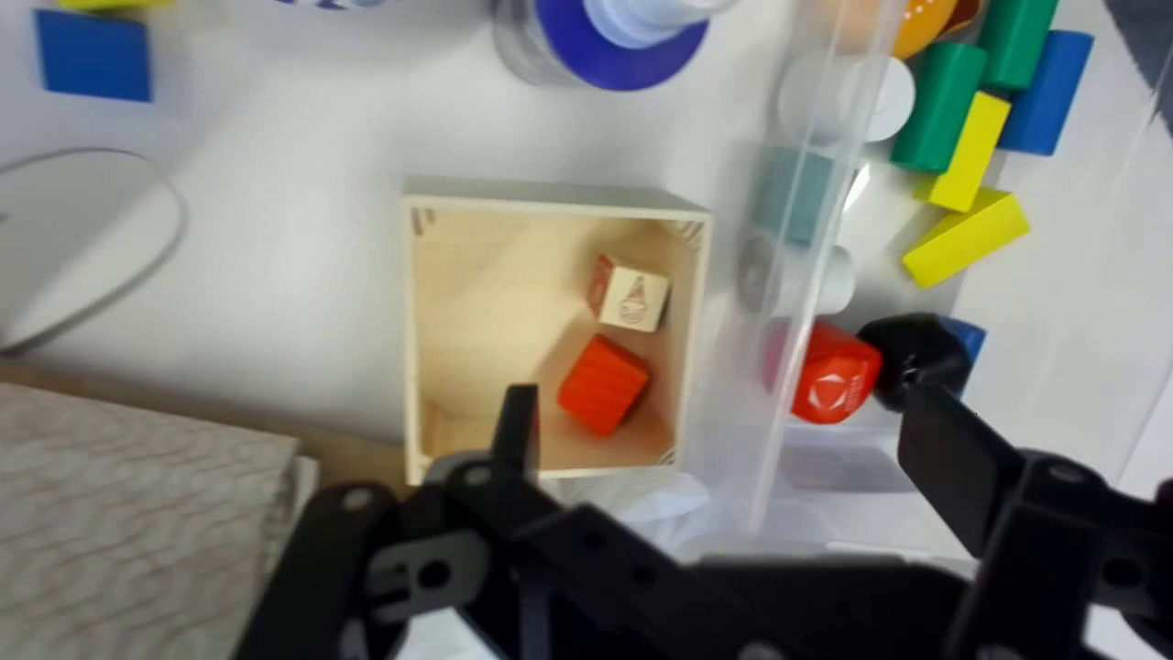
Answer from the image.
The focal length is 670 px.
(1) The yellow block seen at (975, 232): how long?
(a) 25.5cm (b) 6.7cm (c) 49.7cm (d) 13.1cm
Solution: (b) 6.7cm
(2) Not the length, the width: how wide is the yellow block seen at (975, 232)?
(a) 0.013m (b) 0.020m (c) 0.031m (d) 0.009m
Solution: (c) 0.031m
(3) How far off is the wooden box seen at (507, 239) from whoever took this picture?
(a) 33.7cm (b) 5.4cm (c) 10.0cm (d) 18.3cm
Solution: (a) 33.7cm
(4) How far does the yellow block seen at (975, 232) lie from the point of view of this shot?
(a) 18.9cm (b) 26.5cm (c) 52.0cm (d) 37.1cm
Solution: (d) 37.1cm
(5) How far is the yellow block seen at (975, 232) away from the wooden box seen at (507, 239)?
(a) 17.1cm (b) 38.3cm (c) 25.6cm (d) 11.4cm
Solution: (c) 25.6cm
